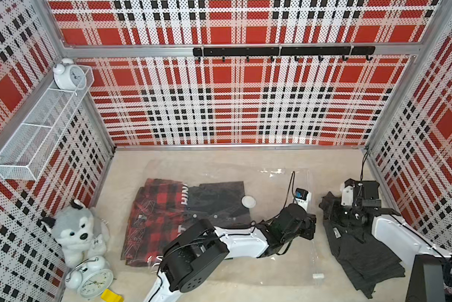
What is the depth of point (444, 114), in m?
0.856
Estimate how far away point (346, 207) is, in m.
0.805
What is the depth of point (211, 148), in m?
1.322
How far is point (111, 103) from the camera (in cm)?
109.5
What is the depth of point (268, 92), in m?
1.084
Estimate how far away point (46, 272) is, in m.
0.845
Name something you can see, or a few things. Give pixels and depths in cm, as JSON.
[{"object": "grey white husky plush", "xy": [81, 234], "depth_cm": 78.4}, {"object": "yellow small block", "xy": [116, 300], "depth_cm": 80.8}, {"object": "white alarm clock on shelf", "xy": [67, 75], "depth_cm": 81.0}, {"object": "white wire mesh shelf", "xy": [24, 157], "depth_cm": 69.3}]
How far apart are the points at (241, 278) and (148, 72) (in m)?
0.786
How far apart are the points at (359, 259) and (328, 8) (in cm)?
78.3
